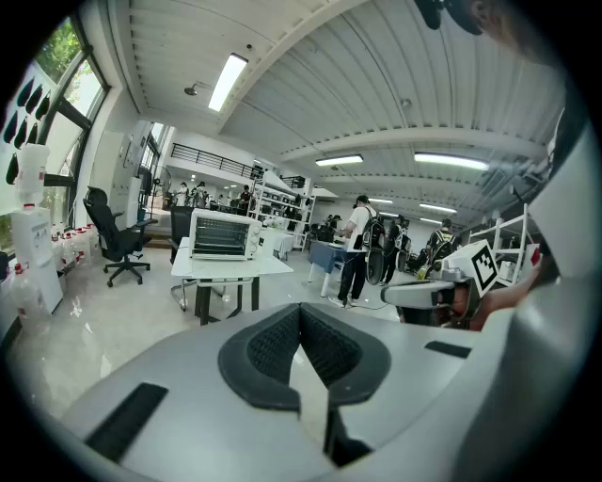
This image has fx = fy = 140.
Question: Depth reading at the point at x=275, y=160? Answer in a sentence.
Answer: It's roughly 3.92 meters from the lens.

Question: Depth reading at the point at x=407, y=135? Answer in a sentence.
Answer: It's roughly 1.59 meters from the lens.

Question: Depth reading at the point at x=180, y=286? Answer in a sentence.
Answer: It's roughly 1.39 meters from the lens.

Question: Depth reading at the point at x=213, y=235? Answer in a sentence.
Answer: It's roughly 0.78 meters from the lens.

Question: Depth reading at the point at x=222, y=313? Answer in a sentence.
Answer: It's roughly 1.24 meters from the lens.

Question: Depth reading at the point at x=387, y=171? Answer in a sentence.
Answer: It's roughly 3.28 meters from the lens.

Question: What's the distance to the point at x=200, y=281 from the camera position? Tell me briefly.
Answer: Roughly 0.57 meters.

